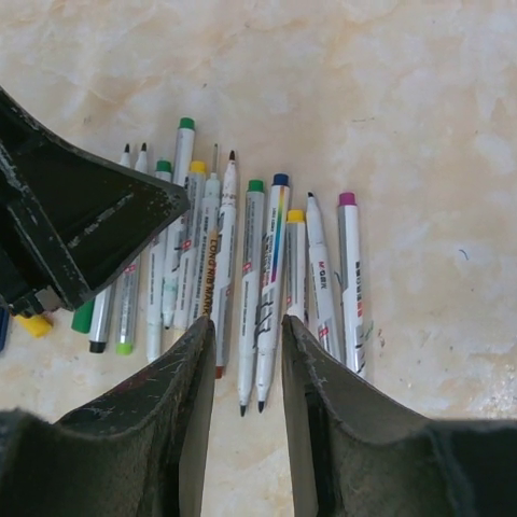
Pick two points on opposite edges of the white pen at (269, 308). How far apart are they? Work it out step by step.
Real size ~ 13.6 cm
Endpoints: (262, 412), (279, 173)
Size in pixels = sqrt((279 - 262)**2 + (412 - 173)**2) = 240 px
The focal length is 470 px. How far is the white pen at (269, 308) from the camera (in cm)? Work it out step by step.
Distance = focal length * real size / size in pixels = 470 * 13.6 / 240 = 26.6 cm
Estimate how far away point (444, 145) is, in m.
0.256
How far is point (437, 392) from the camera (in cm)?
24.2
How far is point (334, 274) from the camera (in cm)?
26.4
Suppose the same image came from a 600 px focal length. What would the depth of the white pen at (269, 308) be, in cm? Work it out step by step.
Distance = focal length * real size / size in pixels = 600 * 13.6 / 240 = 34.0 cm
